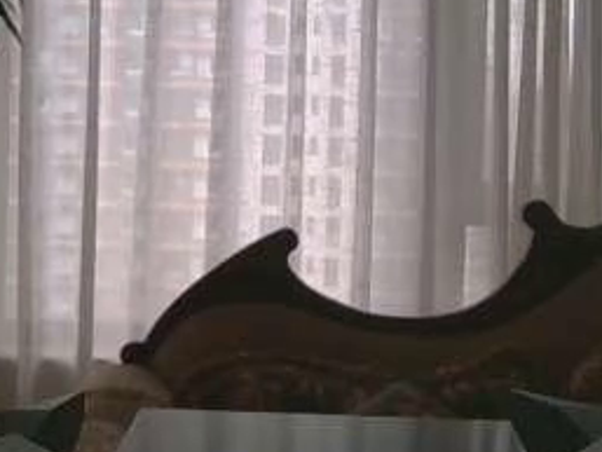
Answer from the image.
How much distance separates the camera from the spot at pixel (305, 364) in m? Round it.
1.8 metres

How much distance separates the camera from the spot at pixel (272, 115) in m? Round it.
2.6 metres

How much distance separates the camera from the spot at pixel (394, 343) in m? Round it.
1.9 metres

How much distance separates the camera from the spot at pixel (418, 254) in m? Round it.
2.6 metres

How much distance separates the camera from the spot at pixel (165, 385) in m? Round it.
1.8 metres

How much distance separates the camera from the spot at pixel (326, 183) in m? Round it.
2.6 metres

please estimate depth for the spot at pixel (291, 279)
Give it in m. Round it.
2.0 metres

